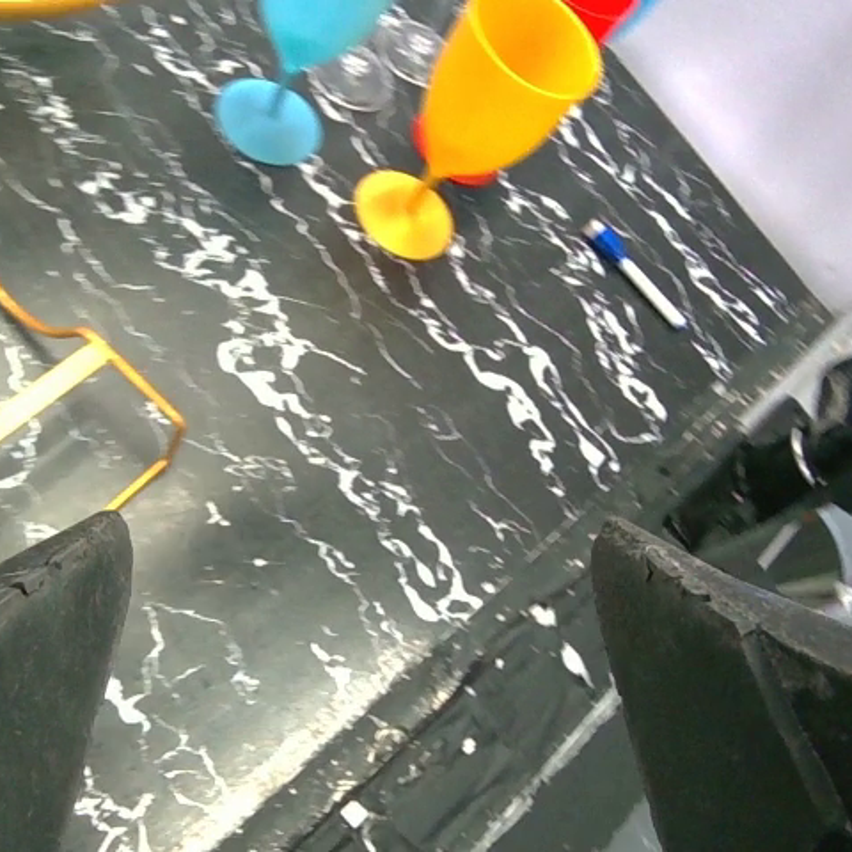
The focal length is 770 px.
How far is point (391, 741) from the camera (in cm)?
41.2
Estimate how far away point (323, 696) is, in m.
0.404
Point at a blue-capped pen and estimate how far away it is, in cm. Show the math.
Position in the image: (602, 238)
Opposite edges: (587, 224), (685, 322)
Apparent span = sqrt((685 - 587)^2 + (322 - 224)^2) = 139 px
Real span: about 11.3 cm
Distance from the camera = focal length * real span / apparent span = 770 * 11.3 / 139 = 62.6 cm
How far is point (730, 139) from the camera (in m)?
0.742
